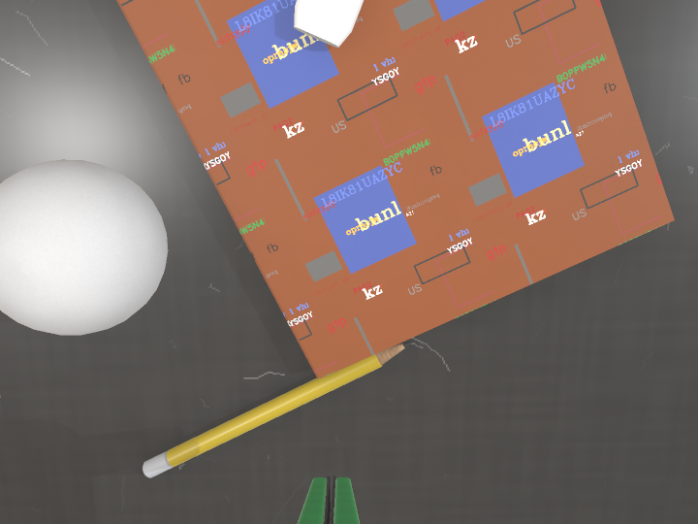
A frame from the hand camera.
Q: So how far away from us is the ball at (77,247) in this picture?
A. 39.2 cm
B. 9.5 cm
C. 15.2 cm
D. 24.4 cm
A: C
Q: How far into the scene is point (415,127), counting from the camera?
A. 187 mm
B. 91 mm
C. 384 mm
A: A
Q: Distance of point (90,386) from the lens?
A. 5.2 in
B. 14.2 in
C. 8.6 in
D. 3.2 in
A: C
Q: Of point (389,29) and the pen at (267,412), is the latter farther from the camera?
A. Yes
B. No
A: A
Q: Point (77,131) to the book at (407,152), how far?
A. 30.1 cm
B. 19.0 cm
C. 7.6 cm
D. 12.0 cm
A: D
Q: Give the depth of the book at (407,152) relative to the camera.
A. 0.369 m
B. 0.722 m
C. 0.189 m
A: C
